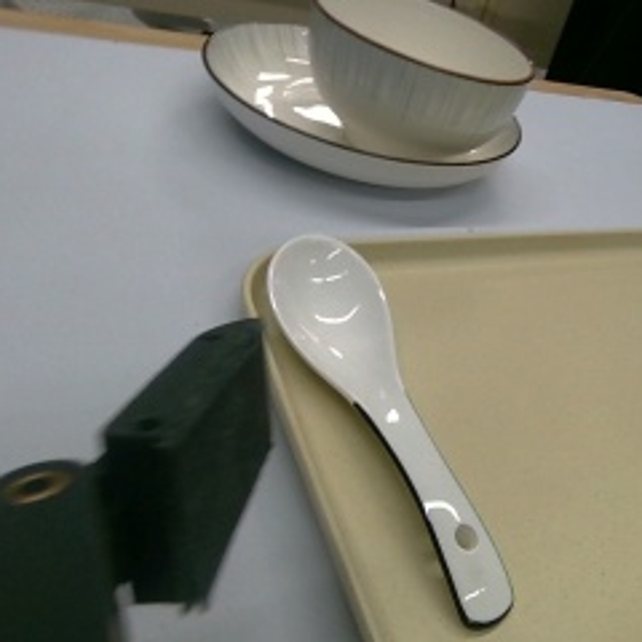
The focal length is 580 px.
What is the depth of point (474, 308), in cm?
24.4
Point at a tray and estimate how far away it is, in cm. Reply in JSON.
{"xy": [533, 314], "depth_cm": 25.2}
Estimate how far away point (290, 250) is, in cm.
19.9
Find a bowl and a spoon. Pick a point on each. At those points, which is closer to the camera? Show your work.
Bowl: at (423, 76), depth ≈ 24.8 cm
Spoon: at (325, 290), depth ≈ 20.0 cm
Depths: 20.0 < 24.8
Closer to the camera: spoon
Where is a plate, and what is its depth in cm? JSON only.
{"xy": [255, 54], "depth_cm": 34.0}
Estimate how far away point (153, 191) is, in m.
0.25
